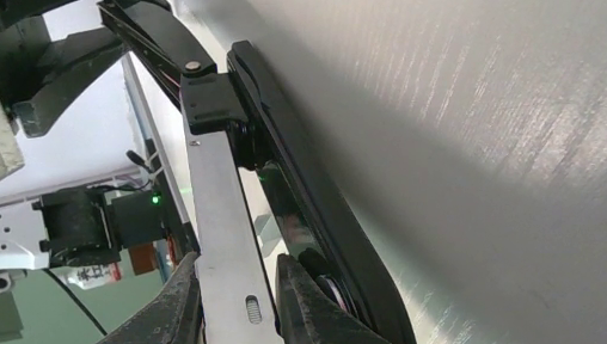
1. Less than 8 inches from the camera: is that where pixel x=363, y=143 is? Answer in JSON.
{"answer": true}
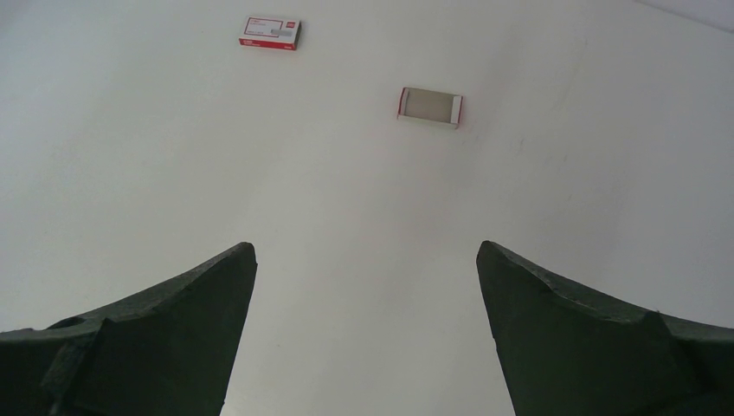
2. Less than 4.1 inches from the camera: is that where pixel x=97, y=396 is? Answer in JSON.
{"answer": true}
